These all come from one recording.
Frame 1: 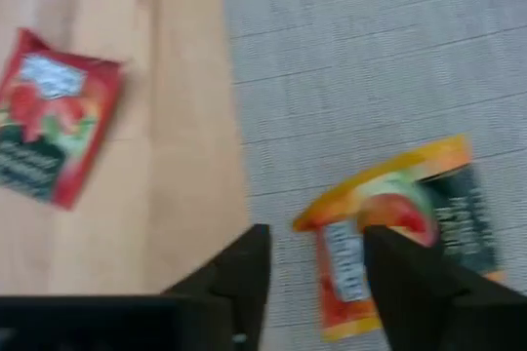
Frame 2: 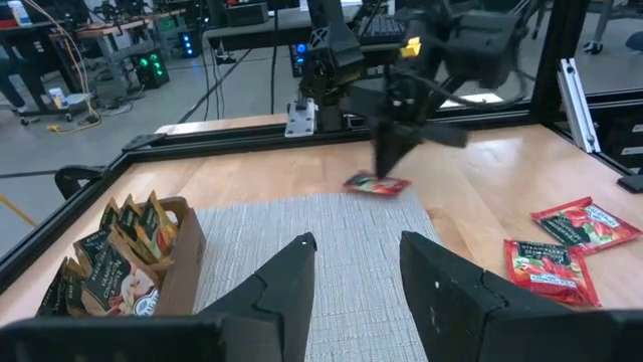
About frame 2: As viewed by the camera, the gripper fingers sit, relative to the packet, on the left.
